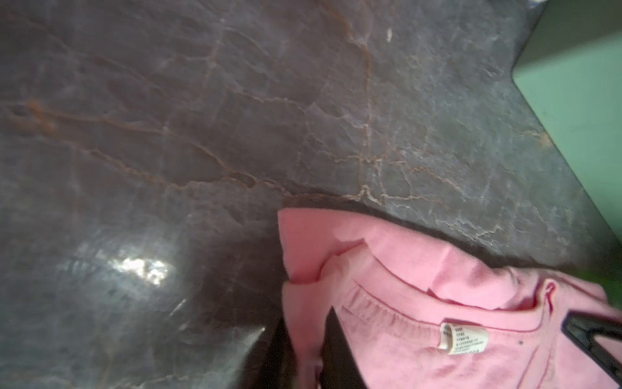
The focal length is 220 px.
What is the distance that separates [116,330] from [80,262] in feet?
0.088

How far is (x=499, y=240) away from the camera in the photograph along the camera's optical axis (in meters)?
0.147

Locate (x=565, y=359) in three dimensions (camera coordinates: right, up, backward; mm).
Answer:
(200, -121, -169)

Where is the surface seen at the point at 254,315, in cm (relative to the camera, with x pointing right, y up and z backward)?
(-2.3, -5.0, -9.5)

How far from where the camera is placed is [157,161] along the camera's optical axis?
0.080 m

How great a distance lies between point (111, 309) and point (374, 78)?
0.142 meters

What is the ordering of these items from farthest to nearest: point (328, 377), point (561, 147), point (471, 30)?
point (561, 147) > point (471, 30) > point (328, 377)

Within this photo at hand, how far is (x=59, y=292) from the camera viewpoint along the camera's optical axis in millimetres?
74

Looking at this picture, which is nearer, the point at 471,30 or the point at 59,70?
the point at 59,70

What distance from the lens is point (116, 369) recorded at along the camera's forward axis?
0.081 metres

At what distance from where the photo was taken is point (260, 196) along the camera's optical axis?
0.305 ft

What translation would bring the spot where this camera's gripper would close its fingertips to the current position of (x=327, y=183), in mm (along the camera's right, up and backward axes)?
(9, 54, -8)

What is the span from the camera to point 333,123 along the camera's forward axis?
10.2 centimetres

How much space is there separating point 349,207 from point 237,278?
0.194 feet

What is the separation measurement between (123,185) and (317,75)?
0.086 meters

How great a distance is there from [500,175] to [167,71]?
0.190 metres

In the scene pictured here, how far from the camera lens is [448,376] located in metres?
0.127

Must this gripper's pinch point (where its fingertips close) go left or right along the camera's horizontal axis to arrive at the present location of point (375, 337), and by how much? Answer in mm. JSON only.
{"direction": "right", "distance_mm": 33}

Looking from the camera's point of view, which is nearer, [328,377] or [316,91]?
[328,377]

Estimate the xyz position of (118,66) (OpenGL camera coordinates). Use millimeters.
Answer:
(-65, 41, -75)

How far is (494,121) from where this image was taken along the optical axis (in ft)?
0.446

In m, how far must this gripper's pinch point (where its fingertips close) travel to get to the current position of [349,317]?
0.021

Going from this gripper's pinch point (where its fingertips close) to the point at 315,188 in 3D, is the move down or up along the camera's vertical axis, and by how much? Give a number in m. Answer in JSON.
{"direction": "up", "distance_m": 0.052}

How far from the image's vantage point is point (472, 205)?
136mm

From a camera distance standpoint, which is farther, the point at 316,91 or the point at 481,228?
the point at 481,228

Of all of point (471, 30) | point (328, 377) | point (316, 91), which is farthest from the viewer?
point (471, 30)

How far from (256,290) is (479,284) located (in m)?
0.128
